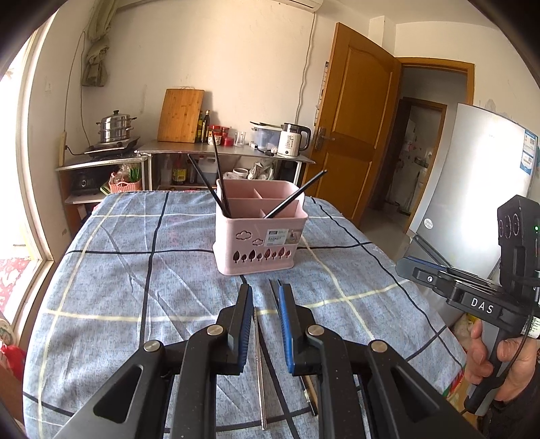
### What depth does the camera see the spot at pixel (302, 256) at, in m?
roughly 0.43 metres

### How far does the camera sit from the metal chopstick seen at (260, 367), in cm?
roughly 22 centimetres

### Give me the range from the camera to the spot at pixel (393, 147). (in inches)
roughly 102 inches

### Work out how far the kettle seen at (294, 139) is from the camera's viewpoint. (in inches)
roughly 50 inches

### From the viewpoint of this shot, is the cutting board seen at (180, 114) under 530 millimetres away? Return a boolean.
false

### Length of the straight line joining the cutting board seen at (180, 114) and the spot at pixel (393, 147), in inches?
roughly 117 inches

